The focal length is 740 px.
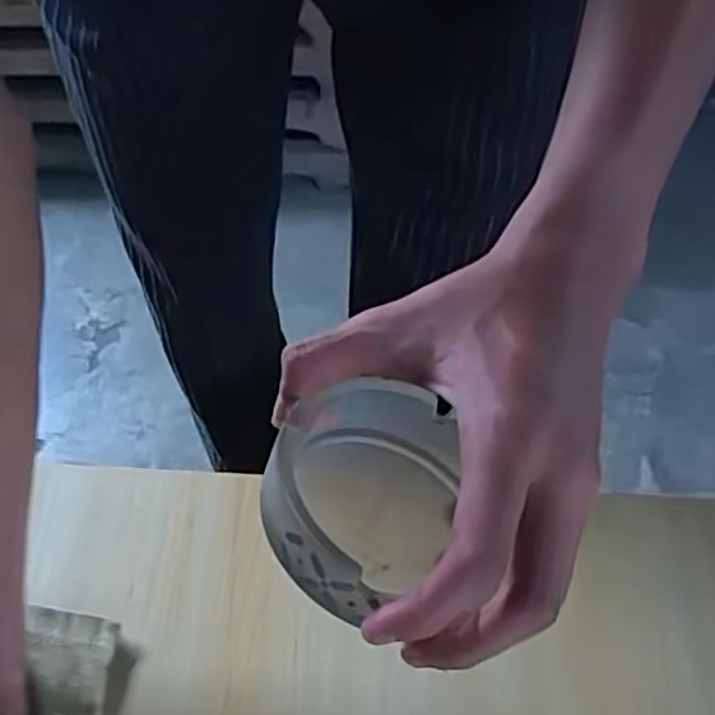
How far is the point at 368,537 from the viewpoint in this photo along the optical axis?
10.99 inches

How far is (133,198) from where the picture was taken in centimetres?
54.3

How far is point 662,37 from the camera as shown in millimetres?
320

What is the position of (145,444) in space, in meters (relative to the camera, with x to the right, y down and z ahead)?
(-0.370, 0.151, 1.235)

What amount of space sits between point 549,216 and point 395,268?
0.279m

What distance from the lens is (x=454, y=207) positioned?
1.788 feet

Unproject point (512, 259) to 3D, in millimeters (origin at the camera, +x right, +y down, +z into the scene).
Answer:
(53, -31, 297)

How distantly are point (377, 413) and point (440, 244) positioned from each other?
0.886 ft

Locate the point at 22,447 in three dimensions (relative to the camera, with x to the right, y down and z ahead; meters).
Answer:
(-0.180, 0.047, 0.372)

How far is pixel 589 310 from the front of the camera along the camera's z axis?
29.7 cm

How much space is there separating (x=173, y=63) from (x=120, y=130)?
0.057 m

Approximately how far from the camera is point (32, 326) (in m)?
0.366

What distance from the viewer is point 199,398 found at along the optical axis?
648mm

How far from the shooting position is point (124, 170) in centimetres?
53.4

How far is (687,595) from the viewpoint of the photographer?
443 mm
